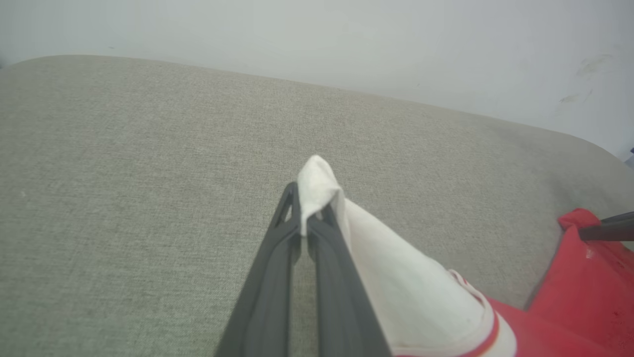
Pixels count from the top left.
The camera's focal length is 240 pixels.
How far into the scene is the spot at (96, 248), counting from the camera?
Answer: Maybe 5.9 in.
Between the spot at (571, 122) and the spot at (299, 60), how far is it?
Answer: Roughly 32.6 in.
Can you measure the spot at (96, 248) to the spot at (577, 177)?
Answer: Around 21.3 in.
Range to the spot at (299, 60)?
Answer: It's about 21.3 in away.
If I'm looking through this camera, how far away is the spot at (571, 122)?
Answer: Depth: 27.4 in.
How far away does the spot at (181, 140) sit from the point where this was shot?
Answer: Maybe 9.1 in.
I want to know how far the spot at (547, 230) is from the camera.
Answer: It's roughly 9.4 in from the lens.
